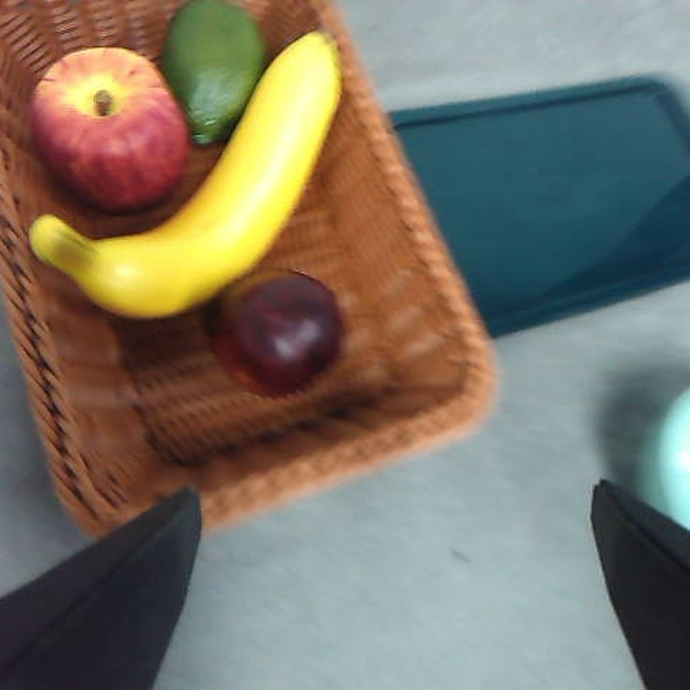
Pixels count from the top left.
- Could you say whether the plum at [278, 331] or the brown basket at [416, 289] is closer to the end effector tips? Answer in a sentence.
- For the plum at [278, 331] versus the brown basket at [416, 289], the item nearer the tool tip is the plum.
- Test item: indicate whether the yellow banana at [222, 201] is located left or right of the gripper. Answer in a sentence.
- From the hand's current position, the yellow banana at [222, 201] is to the left.
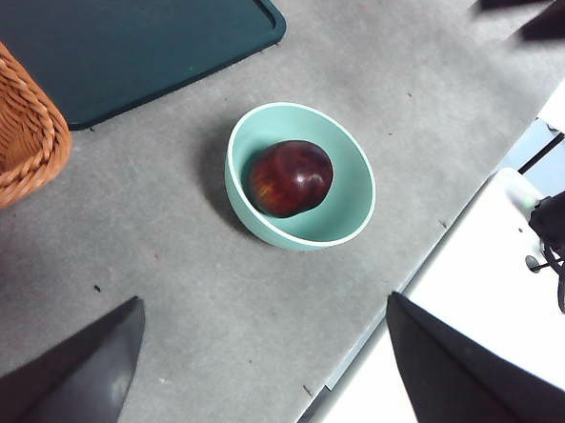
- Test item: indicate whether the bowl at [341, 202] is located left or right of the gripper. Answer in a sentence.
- From the hand's current position, the bowl at [341, 202] is to the right.
